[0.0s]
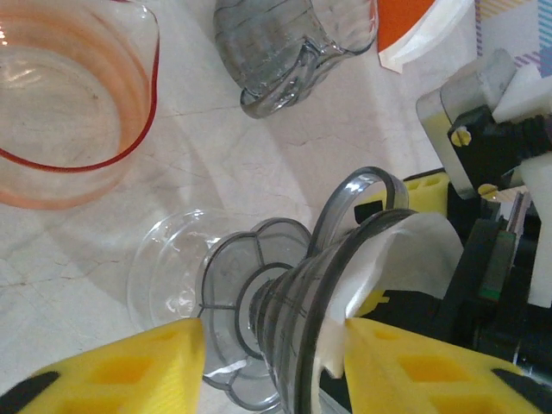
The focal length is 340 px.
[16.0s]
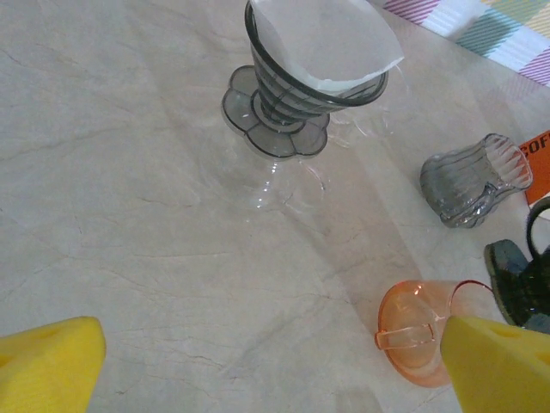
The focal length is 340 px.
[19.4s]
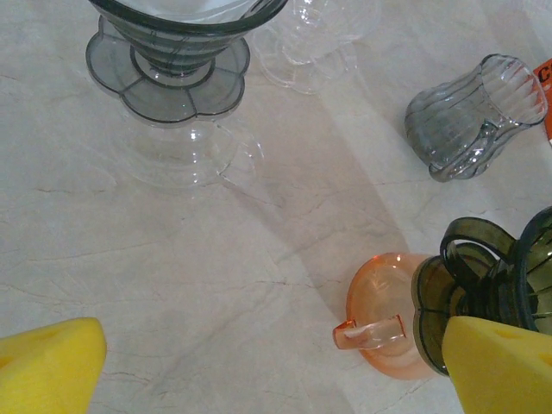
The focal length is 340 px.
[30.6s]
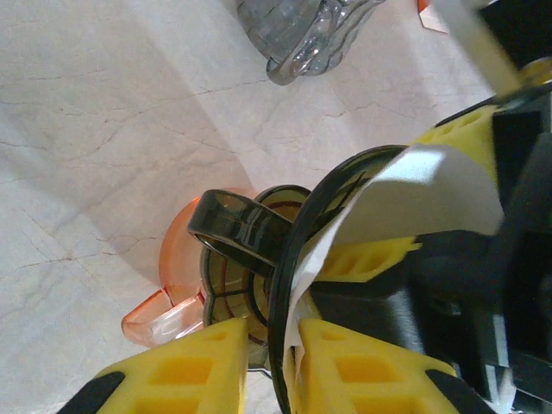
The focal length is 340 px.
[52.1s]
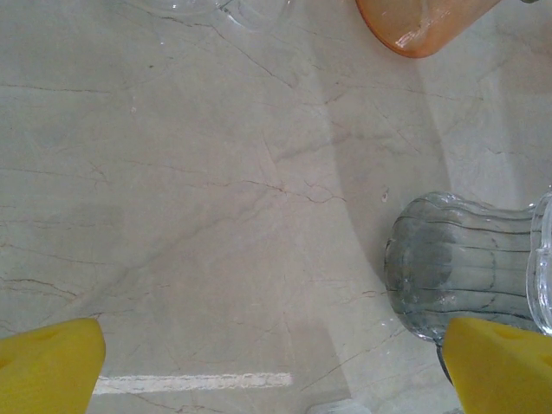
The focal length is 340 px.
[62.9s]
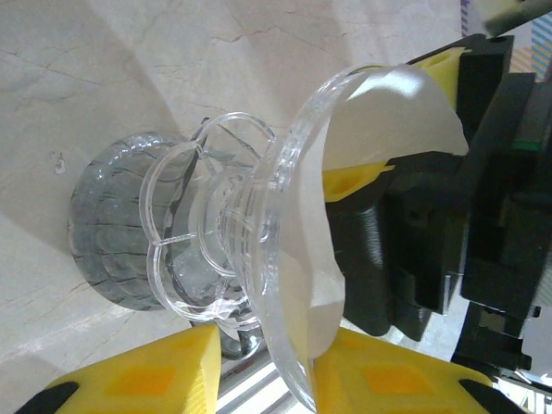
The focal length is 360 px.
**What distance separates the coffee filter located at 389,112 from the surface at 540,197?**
~4.7 cm

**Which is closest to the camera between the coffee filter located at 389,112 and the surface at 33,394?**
the coffee filter located at 389,112

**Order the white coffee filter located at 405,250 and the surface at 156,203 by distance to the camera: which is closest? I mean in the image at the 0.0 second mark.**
the white coffee filter located at 405,250

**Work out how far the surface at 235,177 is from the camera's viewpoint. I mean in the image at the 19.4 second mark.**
~30.1 cm

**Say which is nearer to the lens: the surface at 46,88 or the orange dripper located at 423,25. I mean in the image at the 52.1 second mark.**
the surface at 46,88

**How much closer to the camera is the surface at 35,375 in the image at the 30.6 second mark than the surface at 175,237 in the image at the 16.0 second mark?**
11.6 cm

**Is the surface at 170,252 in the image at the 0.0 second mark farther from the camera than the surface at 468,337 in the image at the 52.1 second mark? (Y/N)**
Y

